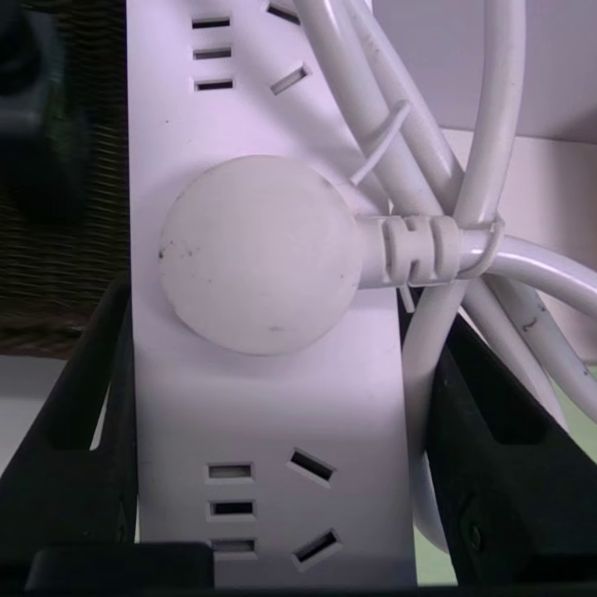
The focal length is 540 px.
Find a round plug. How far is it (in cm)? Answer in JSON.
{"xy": [257, 253], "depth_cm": 8.5}
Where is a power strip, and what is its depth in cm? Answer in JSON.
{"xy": [264, 399], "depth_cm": 10.1}
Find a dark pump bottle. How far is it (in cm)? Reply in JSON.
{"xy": [21, 107], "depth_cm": 23.7}
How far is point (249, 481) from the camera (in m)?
0.101
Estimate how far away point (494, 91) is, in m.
0.094
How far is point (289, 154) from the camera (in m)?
0.105
